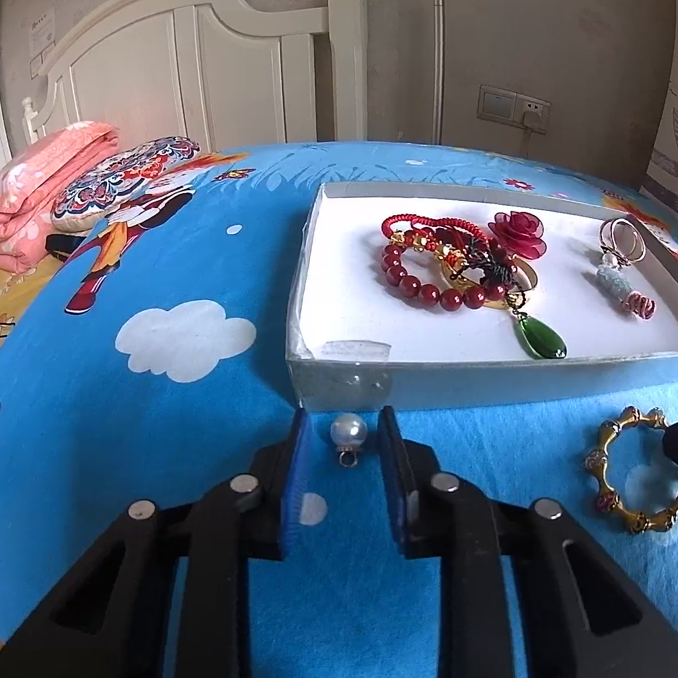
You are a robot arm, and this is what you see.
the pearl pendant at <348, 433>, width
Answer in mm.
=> 13 mm.
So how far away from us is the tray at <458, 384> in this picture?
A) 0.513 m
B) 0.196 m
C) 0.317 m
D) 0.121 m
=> D) 0.121 m
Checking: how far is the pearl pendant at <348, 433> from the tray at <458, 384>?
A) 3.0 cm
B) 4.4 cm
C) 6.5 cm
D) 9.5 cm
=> B) 4.4 cm
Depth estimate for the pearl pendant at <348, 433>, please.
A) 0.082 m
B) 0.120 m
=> B) 0.120 m
